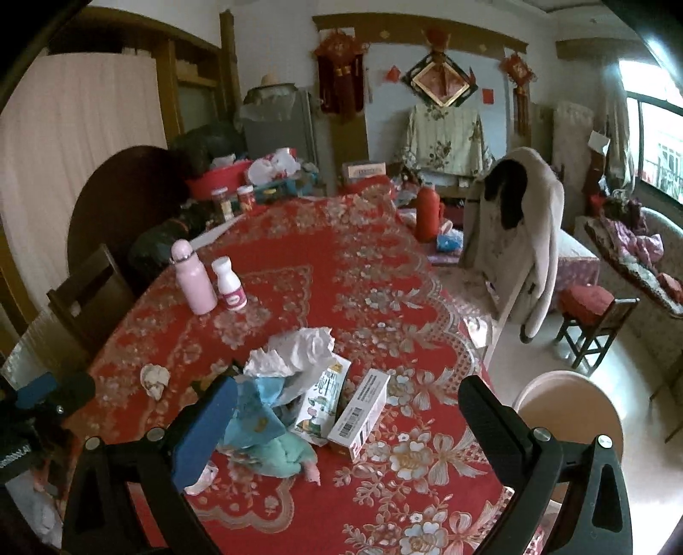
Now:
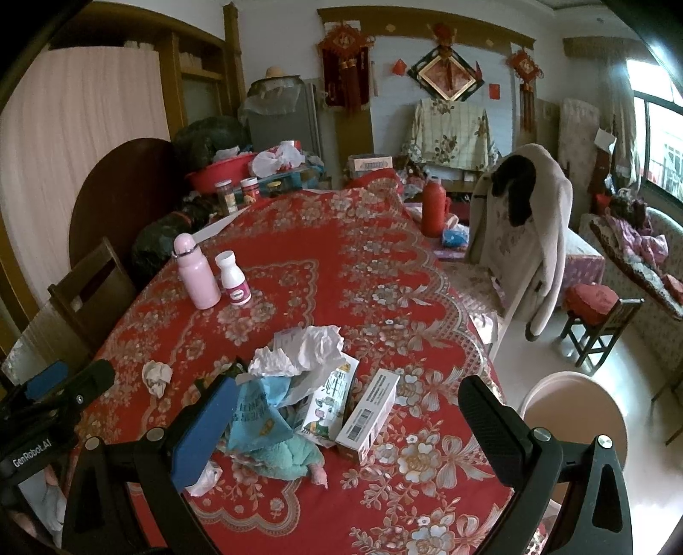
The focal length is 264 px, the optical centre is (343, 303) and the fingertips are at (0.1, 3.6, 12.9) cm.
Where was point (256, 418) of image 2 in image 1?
[251, 416]
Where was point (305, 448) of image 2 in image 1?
[298, 446]
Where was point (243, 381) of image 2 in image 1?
[239, 382]
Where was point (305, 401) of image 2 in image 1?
[298, 400]
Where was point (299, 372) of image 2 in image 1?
[293, 372]
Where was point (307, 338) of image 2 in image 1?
[299, 340]
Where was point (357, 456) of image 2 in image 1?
[349, 453]
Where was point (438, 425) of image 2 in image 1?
[429, 423]
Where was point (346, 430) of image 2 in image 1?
[338, 428]
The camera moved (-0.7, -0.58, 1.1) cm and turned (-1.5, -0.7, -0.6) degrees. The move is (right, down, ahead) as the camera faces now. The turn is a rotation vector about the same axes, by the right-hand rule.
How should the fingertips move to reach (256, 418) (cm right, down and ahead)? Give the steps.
Match in image 1: (251, 416)
Lens distortion: large, but it mostly cancels out here
With the camera's turn undone = (251, 416) rotated by (1.5, 0.7, 0.6) degrees = (254, 407)
Shift in y = 407 − 418 = -11 px
Pixels from centre = 407 − 303 = 104 px
Depth = (focal length × move down − pixels from centre × move ahead) / shift = (264 × (-0.58) − 104 × 1.1) / (-11) = (-153.12 − 114.4) / (-11) = -267.52 / (-11) = 24.3 cm
Right of the camera ≈ -8.9 cm
Down from the camera ≈ 11.8 cm
From the fingertips = (right, down, depth) − fingertips = (-8.9, 11.8, 24.3) − (0.1, 3.6, 12.9) = (-9.0, 8.2, 11.4) cm
Would closing now pinch that exact spot? no
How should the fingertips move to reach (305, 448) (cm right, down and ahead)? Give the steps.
Match in image 1: (298, 446)
Lens distortion: large, but it mostly cancels out here
With the camera's turn undone = (298, 446) rotated by (1.5, 0.7, 0.6) degrees = (300, 436)
Shift in y = 436 − 448 = -12 px
Pixels from centre = 436 − 303 = 133 px
Depth = (focal length × move down − pixels from centre × move ahead) / shift = (264 × (-0.58) − 133 × 1.1) / (-12) = (-153.12 − 146.3) / (-12) = -299.42 / (-12) = 25.0 cm
Right of the camera ≈ -4.1 cm
Down from the camera ≈ 15.6 cm
From the fingertips = (right, down, depth) − fingertips = (-4.1, 15.6, 25.0) − (0.1, 3.6, 12.9) = (-4.2, 12.0, 12.1) cm
Would closing now pinch that exact spot? no
